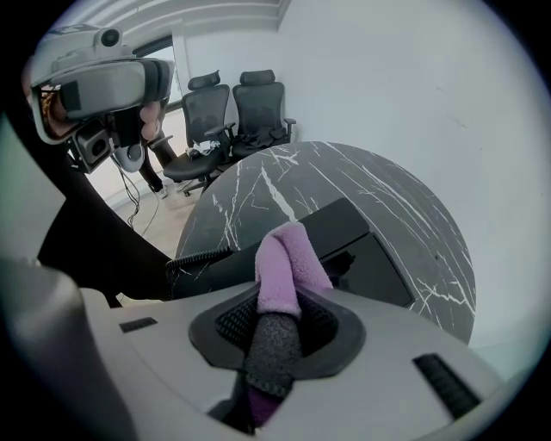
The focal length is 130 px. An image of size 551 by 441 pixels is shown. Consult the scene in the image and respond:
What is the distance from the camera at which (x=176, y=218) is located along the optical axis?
1113mm

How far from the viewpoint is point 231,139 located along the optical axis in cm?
105.5

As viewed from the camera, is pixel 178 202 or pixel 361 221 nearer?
pixel 361 221

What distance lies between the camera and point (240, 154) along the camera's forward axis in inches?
38.51

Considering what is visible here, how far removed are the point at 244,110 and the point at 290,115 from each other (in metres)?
0.471

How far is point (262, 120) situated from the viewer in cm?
112.5

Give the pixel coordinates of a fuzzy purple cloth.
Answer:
(287,258)

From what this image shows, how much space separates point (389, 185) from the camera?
312 millimetres

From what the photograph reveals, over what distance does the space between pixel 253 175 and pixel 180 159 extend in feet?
3.617

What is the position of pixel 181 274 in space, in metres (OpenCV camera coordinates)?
(-0.158, 0.089, 0.170)

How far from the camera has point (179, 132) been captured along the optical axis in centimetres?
103.4

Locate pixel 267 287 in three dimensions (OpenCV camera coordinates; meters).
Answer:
(-0.009, 0.050, 0.089)

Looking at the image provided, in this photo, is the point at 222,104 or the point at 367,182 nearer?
the point at 367,182

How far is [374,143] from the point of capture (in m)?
0.502

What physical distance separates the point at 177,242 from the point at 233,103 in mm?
1444

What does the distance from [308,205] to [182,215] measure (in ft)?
4.423

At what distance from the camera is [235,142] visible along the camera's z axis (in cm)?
107.6

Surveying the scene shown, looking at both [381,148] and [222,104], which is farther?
[222,104]
